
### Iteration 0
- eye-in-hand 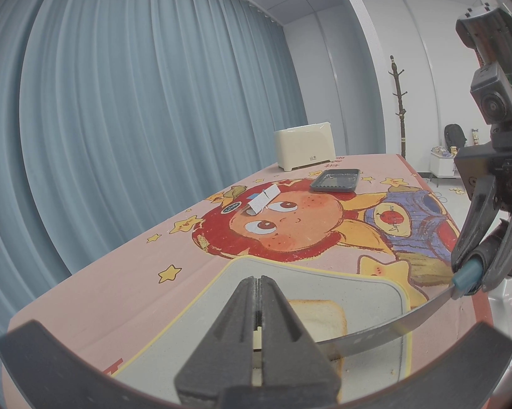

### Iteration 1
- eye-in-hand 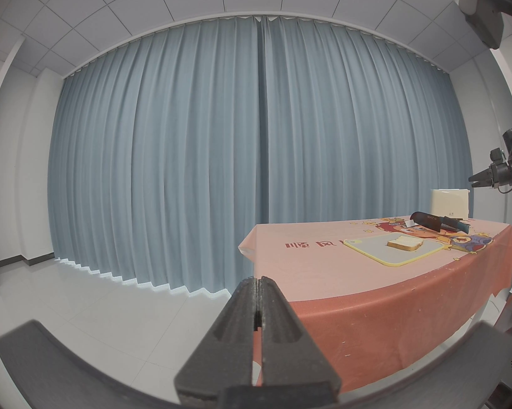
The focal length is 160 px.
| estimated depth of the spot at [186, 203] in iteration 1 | 50.0 inches |
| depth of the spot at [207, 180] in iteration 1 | 48.8 inches |
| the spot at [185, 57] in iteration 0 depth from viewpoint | 31.4 inches |
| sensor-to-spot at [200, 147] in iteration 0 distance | 40.7 inches |
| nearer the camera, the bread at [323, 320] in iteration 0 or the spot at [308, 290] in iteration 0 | the bread at [323, 320] in iteration 0 |
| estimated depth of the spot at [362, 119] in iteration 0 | 78.7 inches |
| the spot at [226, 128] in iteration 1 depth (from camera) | 47.1 inches |
